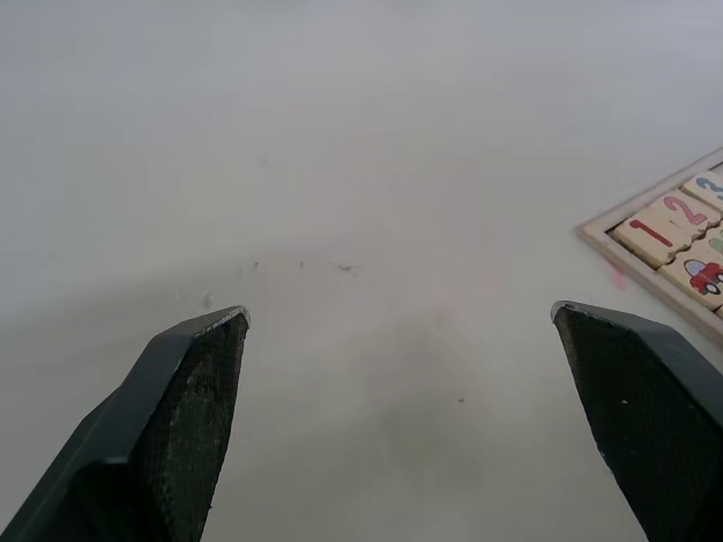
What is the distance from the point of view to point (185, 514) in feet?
0.215

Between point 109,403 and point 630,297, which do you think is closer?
point 109,403

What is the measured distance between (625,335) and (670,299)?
151mm

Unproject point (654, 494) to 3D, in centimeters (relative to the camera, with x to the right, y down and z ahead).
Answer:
(4.4, 3.4, 6.9)

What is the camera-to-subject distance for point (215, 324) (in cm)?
8.2

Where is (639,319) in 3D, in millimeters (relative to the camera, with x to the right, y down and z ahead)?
(49, 9, 81)

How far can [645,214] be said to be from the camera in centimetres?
23.2

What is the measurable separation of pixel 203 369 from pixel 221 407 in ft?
0.036

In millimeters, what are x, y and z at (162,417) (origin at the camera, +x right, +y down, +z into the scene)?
(-27, 19, 60)

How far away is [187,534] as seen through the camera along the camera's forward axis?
2.59 inches

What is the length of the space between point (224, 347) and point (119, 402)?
0.027 meters

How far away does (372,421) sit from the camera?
0.133m

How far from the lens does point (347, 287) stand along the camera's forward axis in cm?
17.2

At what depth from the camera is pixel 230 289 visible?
162 millimetres

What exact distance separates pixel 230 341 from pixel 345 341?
0.226 ft

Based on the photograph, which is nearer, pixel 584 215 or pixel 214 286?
pixel 214 286

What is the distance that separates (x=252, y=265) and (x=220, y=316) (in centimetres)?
8.3

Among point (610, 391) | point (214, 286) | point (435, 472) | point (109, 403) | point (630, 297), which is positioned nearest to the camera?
point (109, 403)

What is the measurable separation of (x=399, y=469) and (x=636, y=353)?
72mm

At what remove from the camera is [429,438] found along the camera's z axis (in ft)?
0.429

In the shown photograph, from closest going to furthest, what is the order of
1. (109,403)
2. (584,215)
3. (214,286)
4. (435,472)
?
(109,403)
(435,472)
(214,286)
(584,215)

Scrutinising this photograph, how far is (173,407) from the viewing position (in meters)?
0.063
